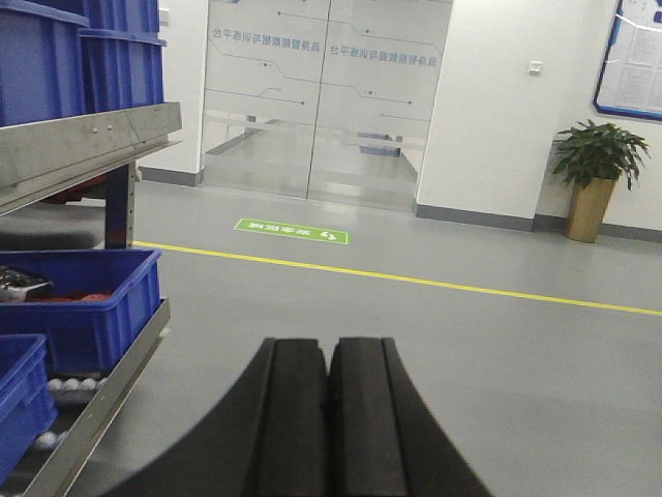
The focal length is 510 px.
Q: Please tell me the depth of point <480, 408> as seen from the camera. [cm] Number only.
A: 169.6
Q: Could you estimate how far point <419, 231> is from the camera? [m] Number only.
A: 3.643
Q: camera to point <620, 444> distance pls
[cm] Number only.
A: 159.5
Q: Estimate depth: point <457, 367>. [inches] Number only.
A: 76.0
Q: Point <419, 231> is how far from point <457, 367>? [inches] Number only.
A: 70.6
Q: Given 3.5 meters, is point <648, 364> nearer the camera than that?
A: Yes.
